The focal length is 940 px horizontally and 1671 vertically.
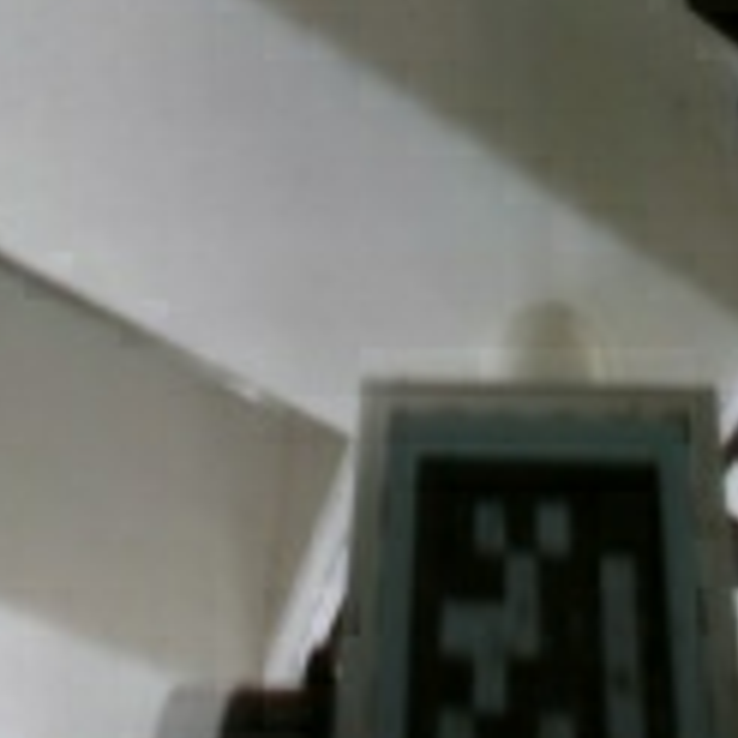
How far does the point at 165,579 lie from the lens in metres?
0.143

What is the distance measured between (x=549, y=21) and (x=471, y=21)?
0.44 inches

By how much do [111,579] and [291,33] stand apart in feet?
0.227

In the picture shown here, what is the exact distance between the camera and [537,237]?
9.5cm

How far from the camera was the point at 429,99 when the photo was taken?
0.090 m

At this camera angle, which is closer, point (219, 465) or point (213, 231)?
point (213, 231)

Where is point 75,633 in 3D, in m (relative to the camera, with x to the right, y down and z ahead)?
(-0.040, 0.020, 0.136)

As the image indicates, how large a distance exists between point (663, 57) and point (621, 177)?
0.017m

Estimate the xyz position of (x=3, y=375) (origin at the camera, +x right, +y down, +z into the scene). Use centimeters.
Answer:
(-5.3, 0.0, 14.4)

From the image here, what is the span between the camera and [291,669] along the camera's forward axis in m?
0.138

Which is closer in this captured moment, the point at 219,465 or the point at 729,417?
the point at 729,417

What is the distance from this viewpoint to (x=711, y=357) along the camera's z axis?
0.102m

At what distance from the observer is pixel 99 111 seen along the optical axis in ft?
0.304

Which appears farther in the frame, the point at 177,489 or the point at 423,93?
the point at 177,489

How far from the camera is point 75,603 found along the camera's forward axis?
0.450 feet

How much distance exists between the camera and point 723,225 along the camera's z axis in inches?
4.08
